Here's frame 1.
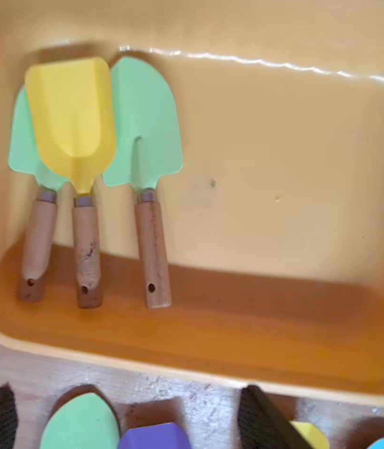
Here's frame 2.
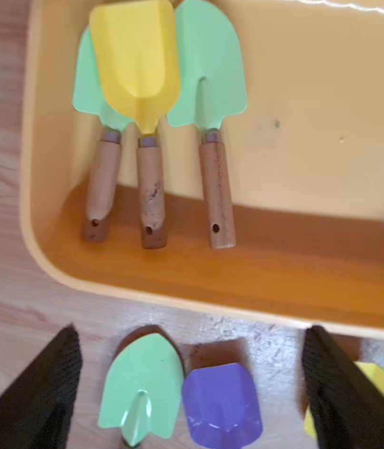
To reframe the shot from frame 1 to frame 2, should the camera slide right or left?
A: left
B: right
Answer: A
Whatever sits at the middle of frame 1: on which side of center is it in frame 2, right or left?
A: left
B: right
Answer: B
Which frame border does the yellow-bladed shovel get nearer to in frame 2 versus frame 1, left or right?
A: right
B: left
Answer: A
